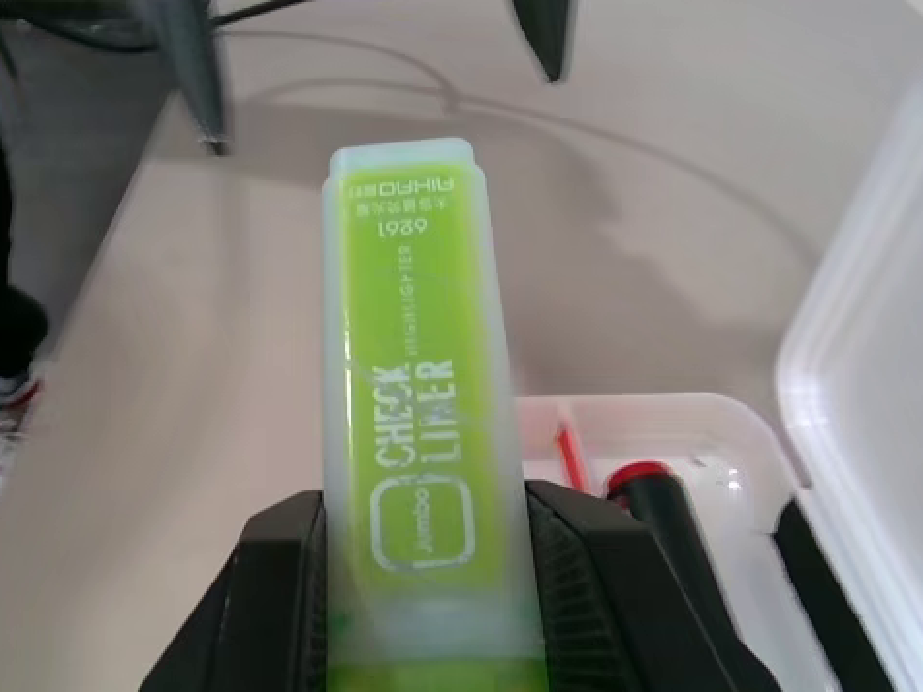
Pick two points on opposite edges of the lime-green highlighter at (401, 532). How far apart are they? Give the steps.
Physical size ≈ 2.4 cm
Opposite edges: (328, 532), (530, 532)
Apparent size = 530 - 328 = 202 px
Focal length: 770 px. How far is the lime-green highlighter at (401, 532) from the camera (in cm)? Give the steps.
Distance = focal length * physical size / apparent size = 770 * 2.4 / 202 = 9.1 cm
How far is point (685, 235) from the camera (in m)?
0.265
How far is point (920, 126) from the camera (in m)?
0.149
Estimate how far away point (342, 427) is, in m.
0.097
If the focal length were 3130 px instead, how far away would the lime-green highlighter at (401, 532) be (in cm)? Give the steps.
Distance = focal length * physical size / apparent size = 3130 * 2.4 / 202 = 37.2 cm
